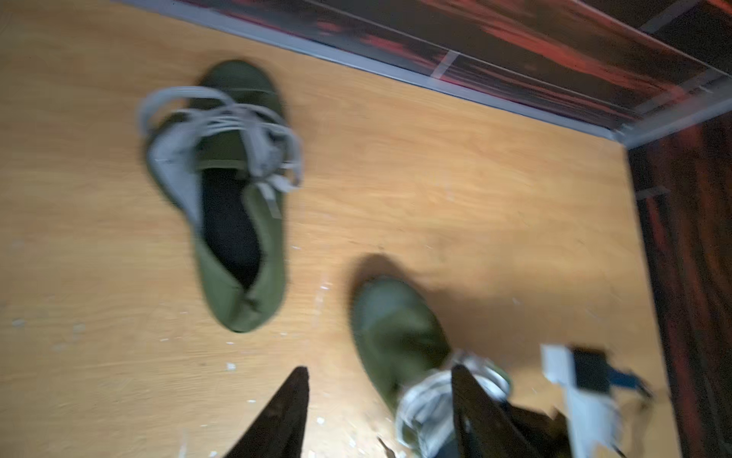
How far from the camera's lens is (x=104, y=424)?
0.217 metres

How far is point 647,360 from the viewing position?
0.477 m

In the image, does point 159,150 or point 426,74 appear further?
point 426,74

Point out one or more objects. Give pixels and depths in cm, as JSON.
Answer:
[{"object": "dark insole", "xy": [229, 233], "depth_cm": 22.2}]

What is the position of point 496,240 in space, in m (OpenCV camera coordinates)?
(0.191, 0.014, 0.399)

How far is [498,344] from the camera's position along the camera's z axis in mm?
369

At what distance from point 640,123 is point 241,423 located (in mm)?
848

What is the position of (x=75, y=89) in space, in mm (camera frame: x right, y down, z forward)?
(-286, -127, 246)

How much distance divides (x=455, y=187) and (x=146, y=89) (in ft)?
1.279

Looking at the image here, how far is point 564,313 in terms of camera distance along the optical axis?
0.423 metres

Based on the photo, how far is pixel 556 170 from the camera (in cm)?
48.1

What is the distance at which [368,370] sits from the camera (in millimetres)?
279

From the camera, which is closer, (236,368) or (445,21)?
(236,368)

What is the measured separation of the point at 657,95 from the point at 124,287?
2.750 feet

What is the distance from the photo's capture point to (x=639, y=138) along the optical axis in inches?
21.69

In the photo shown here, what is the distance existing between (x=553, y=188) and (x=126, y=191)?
0.610 metres

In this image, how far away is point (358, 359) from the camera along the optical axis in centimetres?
29.8

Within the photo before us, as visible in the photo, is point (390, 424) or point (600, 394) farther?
point (390, 424)
